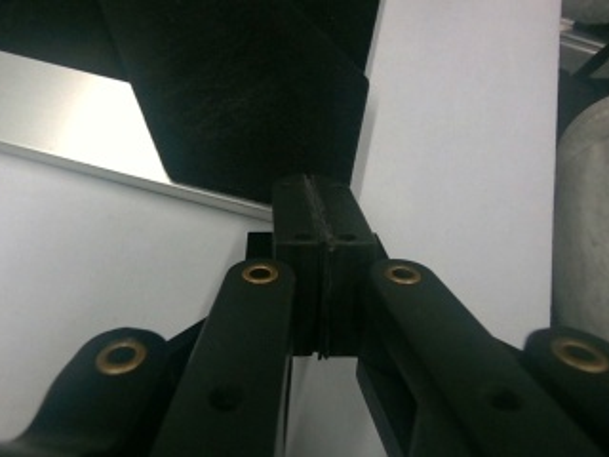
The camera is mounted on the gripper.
depth of the spot at pixel (x=541, y=229)
A. 12 cm
B. 7 cm
-> A
Work out whether the spot at pixel (x=305, y=278) or the spot at pixel (x=512, y=143) is the more distant one.
A. the spot at pixel (x=305, y=278)
B. the spot at pixel (x=512, y=143)
-> B
The spot at pixel (x=385, y=429) or the spot at pixel (x=278, y=191), farther from camera?
A. the spot at pixel (x=278, y=191)
B. the spot at pixel (x=385, y=429)
-> A
Under 19 cm from the camera, the spot at pixel (x=63, y=265)?
A. Yes
B. No
-> A
Compute the depth of the spot at pixel (x=324, y=360) in camera coordinates.
A. 17 cm
B. 9 cm
C. 62 cm
D. 33 cm
-> B
